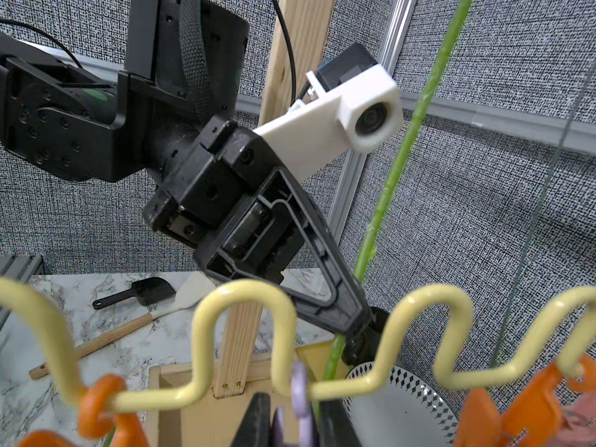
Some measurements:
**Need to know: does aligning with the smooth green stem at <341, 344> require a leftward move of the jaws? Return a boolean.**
false

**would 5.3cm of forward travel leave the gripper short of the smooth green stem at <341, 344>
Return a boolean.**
false

